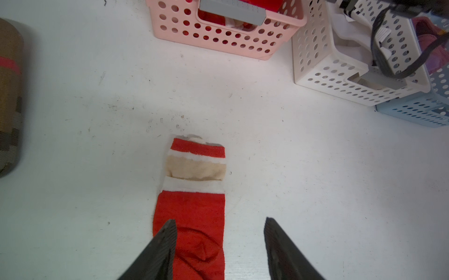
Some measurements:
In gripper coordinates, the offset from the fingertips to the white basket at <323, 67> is 15.6 centimetres to the right, 7.0 centimetres up and 19.8 centimetres forward.
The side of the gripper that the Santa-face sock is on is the left.
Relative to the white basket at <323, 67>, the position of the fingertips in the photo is lower.
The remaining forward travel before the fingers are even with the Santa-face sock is 7.4 centimetres.
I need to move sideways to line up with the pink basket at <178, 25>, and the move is 5.7 centimetres to the left.
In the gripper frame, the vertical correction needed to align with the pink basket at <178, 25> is 11.9 centimetres up.
